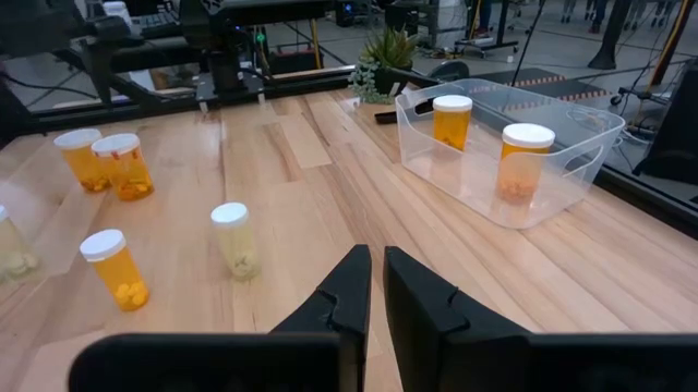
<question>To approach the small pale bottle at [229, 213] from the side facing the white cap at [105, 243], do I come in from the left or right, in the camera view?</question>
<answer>left</answer>
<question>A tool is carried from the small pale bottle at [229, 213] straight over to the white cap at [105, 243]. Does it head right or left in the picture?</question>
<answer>left</answer>
